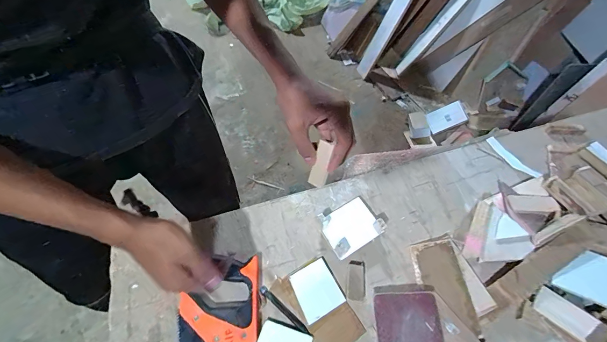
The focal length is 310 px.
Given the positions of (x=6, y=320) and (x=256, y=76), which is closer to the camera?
(x=6, y=320)

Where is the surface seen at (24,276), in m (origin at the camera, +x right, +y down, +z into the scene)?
(-0.984, 0.373, 1.167)

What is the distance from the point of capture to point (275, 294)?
1.596 feet

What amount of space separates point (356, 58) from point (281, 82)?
1.45m

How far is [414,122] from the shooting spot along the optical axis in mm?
1473

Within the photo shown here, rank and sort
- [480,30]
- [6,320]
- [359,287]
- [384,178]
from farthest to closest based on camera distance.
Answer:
[480,30], [6,320], [384,178], [359,287]

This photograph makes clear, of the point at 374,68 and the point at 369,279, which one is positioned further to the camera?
the point at 374,68

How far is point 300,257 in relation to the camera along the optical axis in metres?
0.52

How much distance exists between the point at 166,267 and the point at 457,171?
52.1cm

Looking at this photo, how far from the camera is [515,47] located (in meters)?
1.23

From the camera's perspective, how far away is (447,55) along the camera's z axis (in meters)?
1.53

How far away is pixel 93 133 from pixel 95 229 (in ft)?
0.39

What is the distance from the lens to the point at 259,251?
1.716 feet

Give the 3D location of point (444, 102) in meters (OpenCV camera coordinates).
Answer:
(0.744, -0.361, 1.570)

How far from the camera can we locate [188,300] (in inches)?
18.42

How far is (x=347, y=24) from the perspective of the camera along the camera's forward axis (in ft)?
5.62

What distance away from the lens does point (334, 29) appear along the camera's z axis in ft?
5.84

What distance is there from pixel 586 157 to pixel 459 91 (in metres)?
0.99

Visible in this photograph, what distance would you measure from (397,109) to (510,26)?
579mm

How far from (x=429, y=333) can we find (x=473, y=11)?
4.934ft

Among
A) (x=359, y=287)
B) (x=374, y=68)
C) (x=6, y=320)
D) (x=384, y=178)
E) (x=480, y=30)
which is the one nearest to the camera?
(x=359, y=287)

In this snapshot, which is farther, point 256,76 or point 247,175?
point 256,76

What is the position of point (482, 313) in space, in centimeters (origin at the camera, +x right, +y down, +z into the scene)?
(26.2, 20.8, 43.9)
